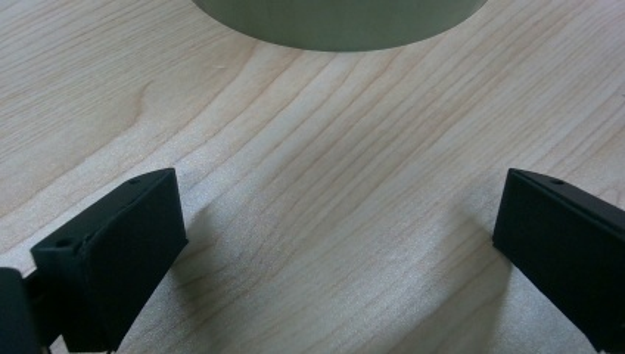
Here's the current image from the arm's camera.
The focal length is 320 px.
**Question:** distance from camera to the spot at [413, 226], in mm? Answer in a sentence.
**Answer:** The camera sees the spot at [413, 226] at a depth of 104 millimeters.

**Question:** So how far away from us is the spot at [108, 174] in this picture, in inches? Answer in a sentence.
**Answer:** The spot at [108, 174] is at a depth of 4.4 inches.

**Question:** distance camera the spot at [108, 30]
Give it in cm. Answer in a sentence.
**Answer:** The camera is separated from the spot at [108, 30] by 13.7 centimeters.

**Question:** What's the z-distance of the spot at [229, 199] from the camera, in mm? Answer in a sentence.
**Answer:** The spot at [229, 199] lies at roughly 108 millimeters from the camera.

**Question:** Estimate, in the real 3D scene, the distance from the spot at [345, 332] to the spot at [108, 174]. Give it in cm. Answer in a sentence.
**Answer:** The distance of the spot at [345, 332] from the spot at [108, 174] is about 9.6 centimeters.

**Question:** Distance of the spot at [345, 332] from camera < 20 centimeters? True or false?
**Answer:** true

